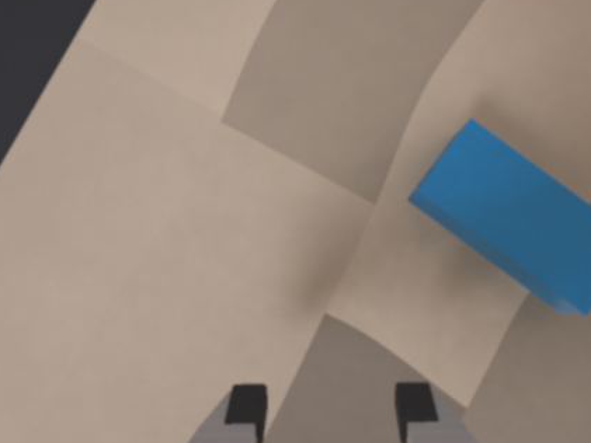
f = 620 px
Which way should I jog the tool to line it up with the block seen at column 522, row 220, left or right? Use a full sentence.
Relative to the end effector, the block seen at column 522, row 220 falls on the right.

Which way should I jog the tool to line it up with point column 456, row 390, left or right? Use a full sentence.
Relative to the end effector, point column 456, row 390 falls on the right.

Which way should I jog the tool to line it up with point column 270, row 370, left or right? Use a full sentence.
Relative to the end effector, point column 270, row 370 falls on the left.

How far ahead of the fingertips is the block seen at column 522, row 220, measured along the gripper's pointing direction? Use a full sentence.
Along the gripper's pointing direction, the block seen at column 522, row 220 lies ahead of the fingertips by 3 centimetres.

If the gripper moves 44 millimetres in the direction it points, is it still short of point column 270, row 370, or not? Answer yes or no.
no

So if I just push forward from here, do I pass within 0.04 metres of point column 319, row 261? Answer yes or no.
yes

